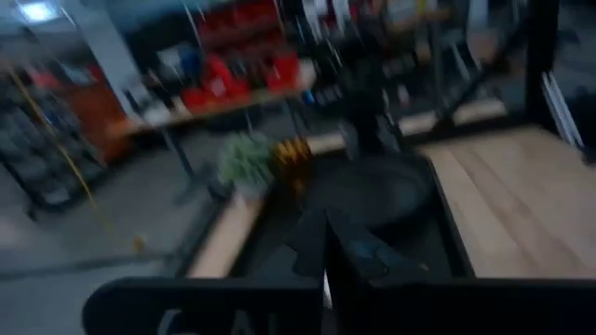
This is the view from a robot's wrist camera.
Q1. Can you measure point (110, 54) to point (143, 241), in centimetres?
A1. 282.7cm or so.

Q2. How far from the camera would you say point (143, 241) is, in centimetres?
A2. That's 233.5cm.

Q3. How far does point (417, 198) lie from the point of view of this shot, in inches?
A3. 20.9in, roughly.

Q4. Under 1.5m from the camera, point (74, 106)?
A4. no

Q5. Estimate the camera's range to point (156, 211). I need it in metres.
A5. 2.725m or so.

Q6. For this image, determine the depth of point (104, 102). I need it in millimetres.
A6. Estimated at 3902mm.

